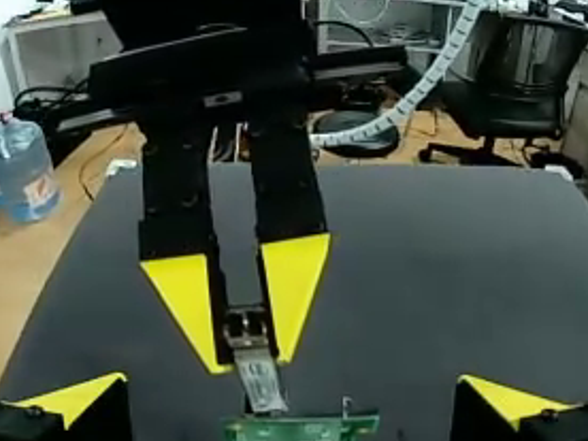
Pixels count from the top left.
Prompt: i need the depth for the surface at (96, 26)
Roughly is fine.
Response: 2.8 m from the camera.

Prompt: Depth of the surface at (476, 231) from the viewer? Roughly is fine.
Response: It's 0.5 m away.

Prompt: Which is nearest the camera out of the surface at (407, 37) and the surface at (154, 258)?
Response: That would be the surface at (154, 258).

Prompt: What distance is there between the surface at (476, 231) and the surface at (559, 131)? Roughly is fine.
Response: I'd say 1.4 m.

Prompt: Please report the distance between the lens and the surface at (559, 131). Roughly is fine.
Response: It's roughly 1.6 m from the lens.

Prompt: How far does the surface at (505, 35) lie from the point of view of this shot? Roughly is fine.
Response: The depth is 1.4 m.

